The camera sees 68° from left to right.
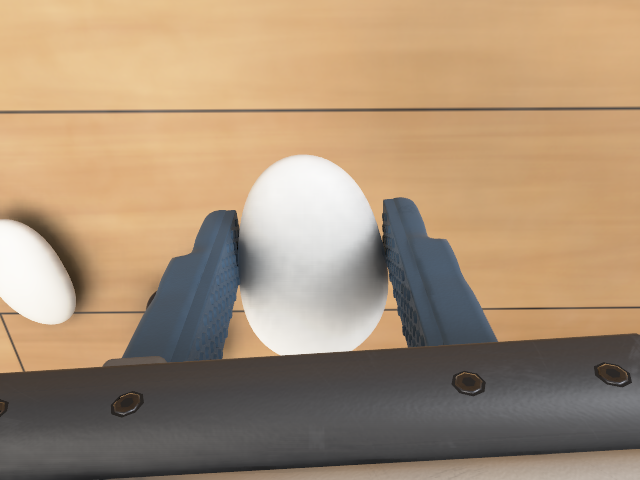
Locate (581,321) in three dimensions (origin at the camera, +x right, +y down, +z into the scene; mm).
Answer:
(188, 59, 342)

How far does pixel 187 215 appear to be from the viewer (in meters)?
0.297

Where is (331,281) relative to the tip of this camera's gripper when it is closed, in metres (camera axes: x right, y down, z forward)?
(0.006, 0.016, -0.020)

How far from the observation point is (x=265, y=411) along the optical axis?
6.8 cm

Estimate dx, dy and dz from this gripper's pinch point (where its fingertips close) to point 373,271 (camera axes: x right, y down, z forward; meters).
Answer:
(0.020, 0.013, -0.016)

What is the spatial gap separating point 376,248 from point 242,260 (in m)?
0.042

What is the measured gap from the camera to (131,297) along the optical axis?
0.327m

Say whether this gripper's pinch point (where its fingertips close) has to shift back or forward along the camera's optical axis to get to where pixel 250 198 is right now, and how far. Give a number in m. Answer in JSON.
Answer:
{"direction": "back", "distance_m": 0.025}

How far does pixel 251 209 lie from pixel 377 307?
2.08 inches

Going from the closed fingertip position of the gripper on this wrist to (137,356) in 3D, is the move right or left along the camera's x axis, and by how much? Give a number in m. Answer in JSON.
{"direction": "left", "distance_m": 0.035}

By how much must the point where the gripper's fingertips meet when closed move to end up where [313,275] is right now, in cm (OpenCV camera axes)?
(0.1, 1.4, -2.1)

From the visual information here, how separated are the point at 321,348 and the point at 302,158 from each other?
6.7cm

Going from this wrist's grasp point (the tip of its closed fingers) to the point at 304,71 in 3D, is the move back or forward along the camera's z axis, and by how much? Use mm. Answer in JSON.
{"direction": "forward", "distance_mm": 92}

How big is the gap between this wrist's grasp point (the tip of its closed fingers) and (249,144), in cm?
12.9

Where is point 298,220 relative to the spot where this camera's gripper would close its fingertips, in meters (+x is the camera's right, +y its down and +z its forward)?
(-0.003, -0.002, -0.028)

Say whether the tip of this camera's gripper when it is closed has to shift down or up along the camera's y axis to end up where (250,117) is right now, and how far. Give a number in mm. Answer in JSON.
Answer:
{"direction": "up", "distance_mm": 65}

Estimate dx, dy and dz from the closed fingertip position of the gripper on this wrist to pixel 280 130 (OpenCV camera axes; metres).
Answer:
(-0.020, -0.059, 0.108)

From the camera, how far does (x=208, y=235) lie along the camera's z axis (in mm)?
143

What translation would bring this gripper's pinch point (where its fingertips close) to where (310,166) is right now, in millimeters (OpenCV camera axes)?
(0, -17, -30)

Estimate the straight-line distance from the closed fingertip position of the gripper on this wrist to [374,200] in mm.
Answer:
137
